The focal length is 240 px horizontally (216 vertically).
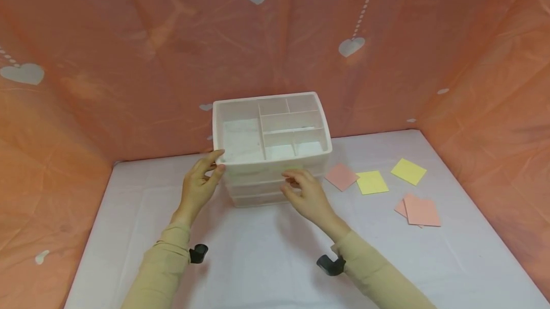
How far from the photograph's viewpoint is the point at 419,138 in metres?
0.783

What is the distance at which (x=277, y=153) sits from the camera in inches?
20.06

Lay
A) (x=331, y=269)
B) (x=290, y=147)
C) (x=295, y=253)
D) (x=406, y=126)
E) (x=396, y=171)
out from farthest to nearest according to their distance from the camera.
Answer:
1. (x=406, y=126)
2. (x=396, y=171)
3. (x=295, y=253)
4. (x=290, y=147)
5. (x=331, y=269)

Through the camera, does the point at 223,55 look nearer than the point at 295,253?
Yes

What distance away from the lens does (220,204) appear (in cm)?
63.2

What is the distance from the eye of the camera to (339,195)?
0.663 meters

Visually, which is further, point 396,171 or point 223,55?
point 396,171

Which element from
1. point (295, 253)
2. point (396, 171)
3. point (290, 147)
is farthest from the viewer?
point (396, 171)

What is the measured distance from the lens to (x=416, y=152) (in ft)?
2.441

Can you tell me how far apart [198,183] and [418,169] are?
0.609m

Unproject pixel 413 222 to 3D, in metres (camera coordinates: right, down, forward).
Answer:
(0.347, 0.190, 0.606)

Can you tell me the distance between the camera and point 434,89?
64.8 centimetres

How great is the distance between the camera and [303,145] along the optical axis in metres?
0.526

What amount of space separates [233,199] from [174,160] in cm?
28.2

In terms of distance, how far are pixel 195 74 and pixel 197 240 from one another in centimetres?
43.2

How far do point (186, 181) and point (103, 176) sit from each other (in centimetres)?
38.3

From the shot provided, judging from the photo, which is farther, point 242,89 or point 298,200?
point 242,89

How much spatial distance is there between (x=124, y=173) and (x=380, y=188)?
2.449 ft

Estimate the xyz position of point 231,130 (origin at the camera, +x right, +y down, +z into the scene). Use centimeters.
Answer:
(-10.1, -6.2, 56.4)

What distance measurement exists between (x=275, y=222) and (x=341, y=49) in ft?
1.551

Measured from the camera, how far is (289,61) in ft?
1.615

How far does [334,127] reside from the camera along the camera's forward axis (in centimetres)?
73.2

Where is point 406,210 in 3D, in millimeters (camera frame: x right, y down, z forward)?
(340, 161, 624)
